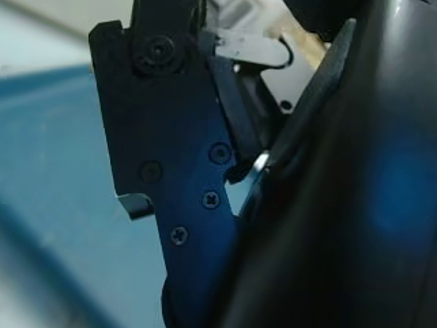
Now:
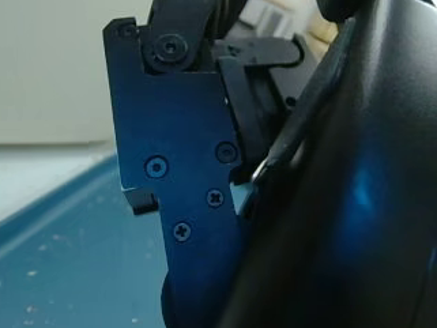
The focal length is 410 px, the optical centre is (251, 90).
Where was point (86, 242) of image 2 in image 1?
[88, 121]
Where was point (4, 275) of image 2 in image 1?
[20, 120]
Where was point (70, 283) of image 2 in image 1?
[74, 150]
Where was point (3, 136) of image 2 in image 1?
out of view
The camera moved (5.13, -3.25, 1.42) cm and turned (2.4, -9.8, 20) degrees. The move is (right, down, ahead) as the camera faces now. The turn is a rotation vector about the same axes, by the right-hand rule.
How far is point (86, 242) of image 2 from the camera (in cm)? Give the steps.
Same point in image 1: (88, 121)
Lens distortion: small
With the camera's turn undone = (88, 121) rotated by (-2.4, 9.8, -20) degrees = (185, 176)
Parallax in x = 185 − 86 = 99 px
Pixels from centre = 185 − 251 = -66 px
Depth = (focal length × move right − pixels from centre × move ahead) ÷ parallax = (410 × 5.13 − (-66) × 1.42) ÷ 99 = (2103.3 − (-93.72)) ÷ 99 = 2197.02 ÷ 99 = 22.2 cm
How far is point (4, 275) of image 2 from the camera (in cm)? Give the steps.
Same point in image 1: (20, 120)
Lens distortion: small
With the camera's turn undone = (20, 120) rotated by (-2.4, 9.8, -20) degrees = (127, 195)
Parallax in x = 127 − 4 = 123 px
Pixels from centre = 127 − 251 = -124 px
Depth = (focal length × move right − pixels from centre × move ahead) ÷ parallax = (410 × 5.13 − (-124) × 1.42) ÷ 123 = (2103.3 − (-176.08)) ÷ 123 = 2279.38 ÷ 123 = 18.5 cm
